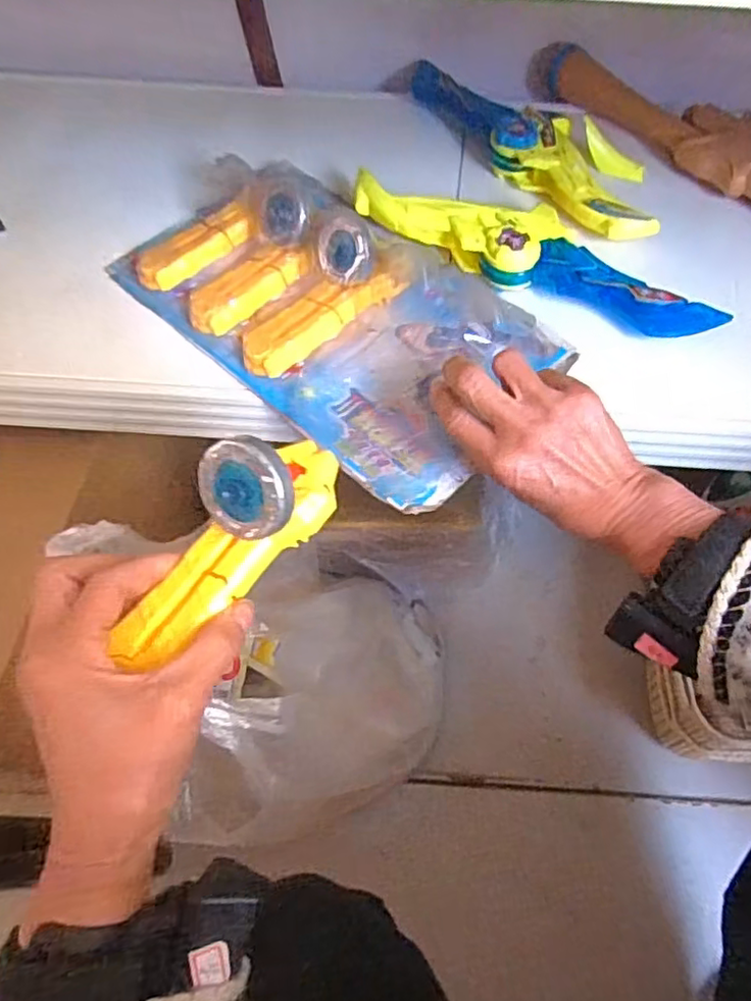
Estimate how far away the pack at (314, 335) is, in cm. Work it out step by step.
Opposite edges: (167, 227), (470, 475)
Physical span ≈ 28.3 cm
Span in pixels = √((470 − 167)² + (475 − 227)²) = 392 px
Focal length ≈ 640 px
Depth = focal length × physical span ÷ span in pixels = 640 × 28.3 ÷ 392 = 46.2 cm
